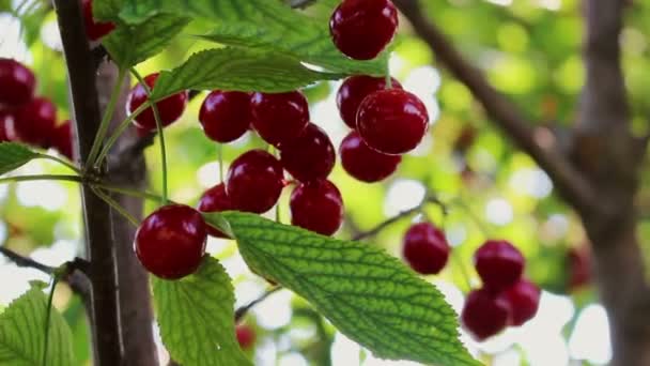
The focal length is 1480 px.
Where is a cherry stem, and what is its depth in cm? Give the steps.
Location: (159, 132)
Edge pixels: (134, 67), (167, 202)
Size in the image = √((167 − 134)² + (202 − 67)²) = 139 px
Actual size ≈ 3.9 cm
Distance from the camera = focal length × actual size ÷ size in the image = 1480 × 3.9 ÷ 139 = 41.5 cm
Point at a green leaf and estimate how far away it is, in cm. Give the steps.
Location: (237, 73)
Edge pixels: (158, 77), (342, 75)
Size in the image = √((342 − 158)² + (77 − 75)²) = 184 px
Actual size ≈ 4.9 cm
Distance from the camera = focal length × actual size ÷ size in the image = 1480 × 4.9 ÷ 184 = 39.4 cm
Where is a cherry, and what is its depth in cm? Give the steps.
Location: (171, 241)
Edge pixels: (152, 272), (192, 209)
Size in the image = √((192 − 152)² + (272 − 209)²) = 75 px
Actual size ≈ 2.0 cm
Distance from the camera = focal length × actual size ÷ size in the image = 1480 × 2.0 ÷ 75 = 39.5 cm
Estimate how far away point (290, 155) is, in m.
0.449
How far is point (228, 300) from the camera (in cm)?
41.6
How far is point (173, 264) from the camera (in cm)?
40.1
